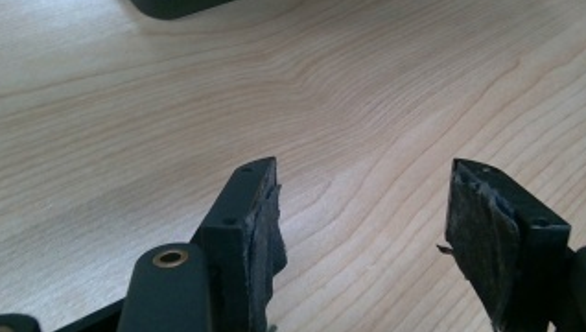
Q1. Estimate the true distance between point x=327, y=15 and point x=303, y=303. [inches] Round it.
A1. 6

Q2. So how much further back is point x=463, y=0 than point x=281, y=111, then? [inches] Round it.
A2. 3

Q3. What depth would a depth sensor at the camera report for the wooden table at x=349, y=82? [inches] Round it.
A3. 7

